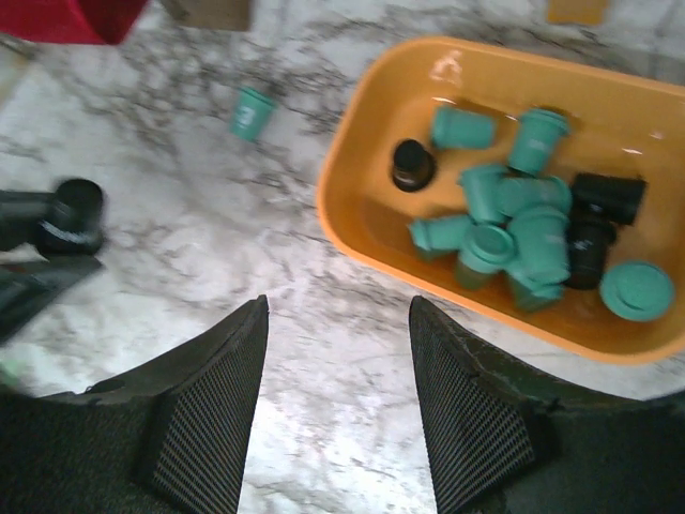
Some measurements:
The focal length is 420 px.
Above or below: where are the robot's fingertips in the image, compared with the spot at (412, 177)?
Below
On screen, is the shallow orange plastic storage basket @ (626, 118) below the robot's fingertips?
No
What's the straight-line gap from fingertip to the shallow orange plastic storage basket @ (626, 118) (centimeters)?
About 25.2 centimeters
